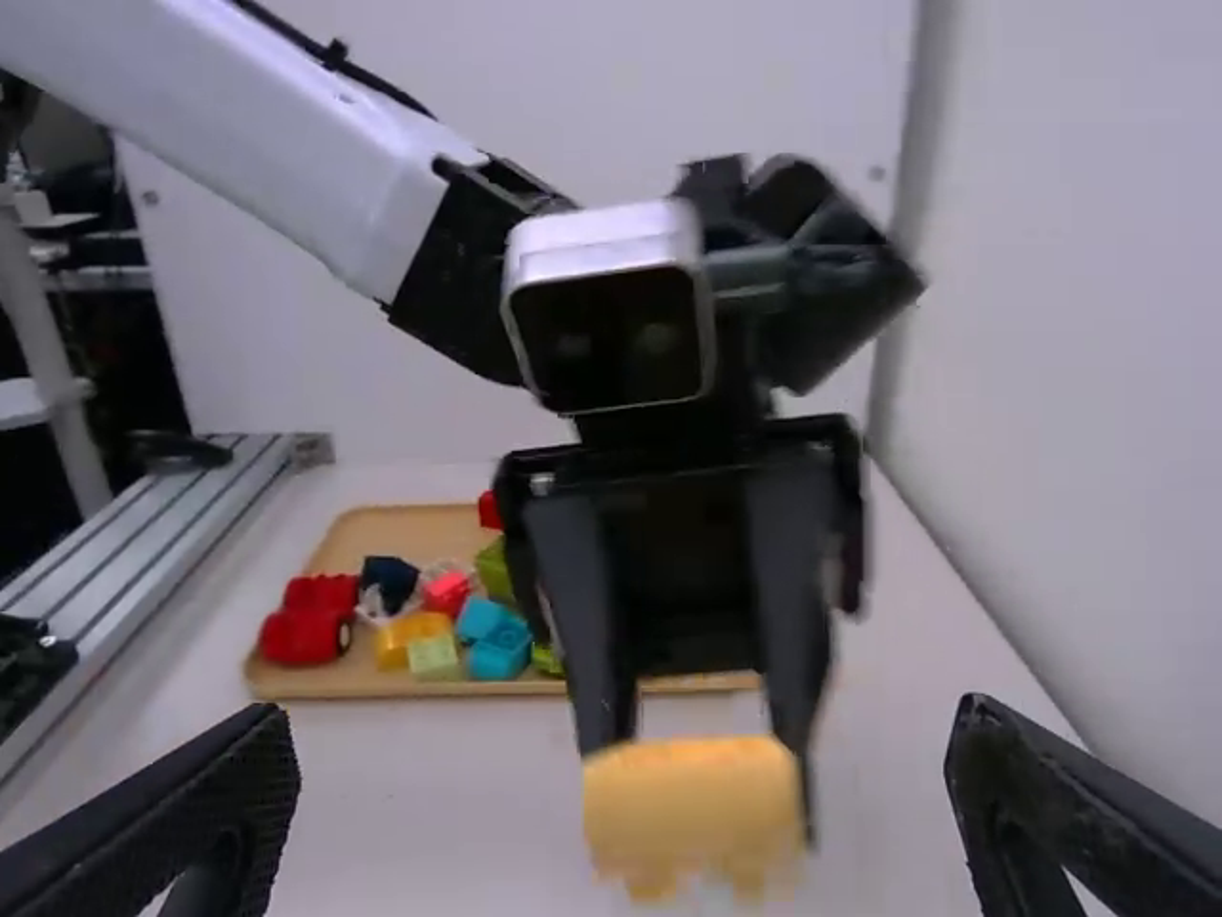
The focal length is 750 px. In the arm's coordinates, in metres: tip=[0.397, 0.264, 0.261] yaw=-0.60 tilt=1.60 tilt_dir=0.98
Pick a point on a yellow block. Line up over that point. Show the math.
Yellow block: at (676, 807)
Spot straight below the gripper: below the picture
Error right in the picture ≈ 0.008 m
Error up in the picture ≈ 0.011 m
Picture right, in the arm's axes = (cos(yaw), sin(yaw)) = (cos(-0.60), sin(-0.60)) = (0.825, -0.565)
Picture up, in the arm's axes = (-sin(yaw), cos(yaw)) = (0.565, 0.825)
Move = error right × picture right + error up × picture up = 0.008 × (0.825, -0.565) + 0.011 × (0.565, 0.825) = (0.013, 0.005) m
Target = tip + move = (0.397, 0.264) + (0.013, 0.005) = (0.410, 0.269) m
Length of the move = √(0.013² + 0.005²) = 0.014 m
Lined up before moving (within 0.02 m)? 0.014 < 0.02, so yes
